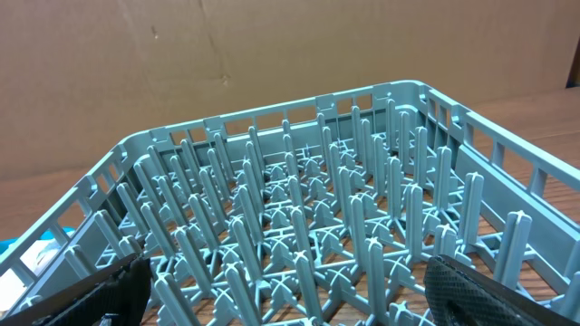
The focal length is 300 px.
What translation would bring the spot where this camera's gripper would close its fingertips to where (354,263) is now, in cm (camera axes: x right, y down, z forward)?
(6.5, 6.4, 18.7)

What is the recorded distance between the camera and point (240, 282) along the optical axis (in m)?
0.21

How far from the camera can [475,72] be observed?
1.829 feet

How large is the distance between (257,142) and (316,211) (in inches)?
7.11

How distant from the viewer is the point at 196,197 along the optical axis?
12.46 inches

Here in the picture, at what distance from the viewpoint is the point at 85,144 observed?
2.128 ft

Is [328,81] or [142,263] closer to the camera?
[142,263]

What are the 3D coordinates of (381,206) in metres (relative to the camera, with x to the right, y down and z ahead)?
(0.120, 0.058, 0.375)

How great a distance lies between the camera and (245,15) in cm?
51.7

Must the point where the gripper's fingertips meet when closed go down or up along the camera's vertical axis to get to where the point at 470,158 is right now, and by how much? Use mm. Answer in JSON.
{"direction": "up", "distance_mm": 38}

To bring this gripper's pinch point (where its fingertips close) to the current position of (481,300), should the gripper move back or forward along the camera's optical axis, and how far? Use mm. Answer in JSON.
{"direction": "back", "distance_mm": 26}

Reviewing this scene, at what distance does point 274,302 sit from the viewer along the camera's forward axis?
266 millimetres

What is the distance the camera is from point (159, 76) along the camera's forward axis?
571 millimetres

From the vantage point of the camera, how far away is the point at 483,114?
1.781ft

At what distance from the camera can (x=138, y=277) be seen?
0.287 ft

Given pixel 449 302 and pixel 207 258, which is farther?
pixel 207 258

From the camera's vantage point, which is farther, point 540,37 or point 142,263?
point 540,37

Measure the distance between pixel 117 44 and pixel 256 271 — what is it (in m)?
0.51

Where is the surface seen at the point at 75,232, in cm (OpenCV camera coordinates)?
(-24.4, 8.1, 33.6)

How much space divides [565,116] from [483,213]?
318mm

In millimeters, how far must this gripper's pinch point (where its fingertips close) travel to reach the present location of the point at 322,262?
222

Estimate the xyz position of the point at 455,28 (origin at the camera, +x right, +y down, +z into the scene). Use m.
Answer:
(0.300, -0.238, 0.520)

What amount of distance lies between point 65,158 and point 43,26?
0.28 metres

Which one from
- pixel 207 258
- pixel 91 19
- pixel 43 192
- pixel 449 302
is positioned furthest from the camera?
pixel 43 192

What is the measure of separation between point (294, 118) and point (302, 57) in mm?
114

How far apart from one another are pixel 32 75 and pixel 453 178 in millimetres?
767

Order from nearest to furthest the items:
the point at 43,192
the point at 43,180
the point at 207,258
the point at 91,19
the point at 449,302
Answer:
the point at 449,302 → the point at 207,258 → the point at 91,19 → the point at 43,192 → the point at 43,180
